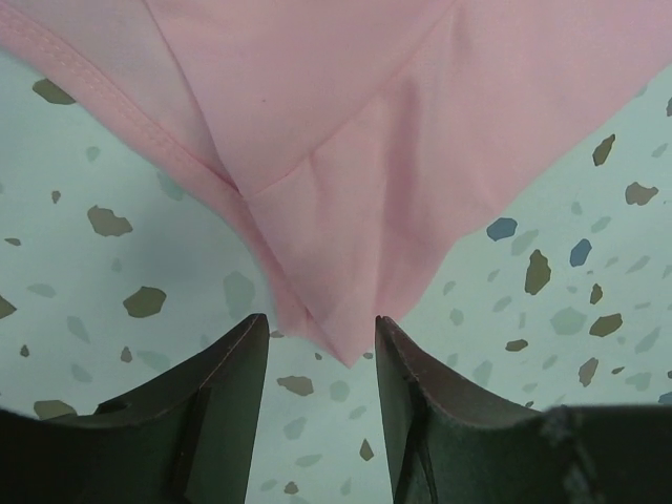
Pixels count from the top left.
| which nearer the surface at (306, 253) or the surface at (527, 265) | the surface at (306, 253) |
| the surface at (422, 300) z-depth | 21 cm |
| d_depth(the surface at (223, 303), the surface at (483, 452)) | 14 cm |
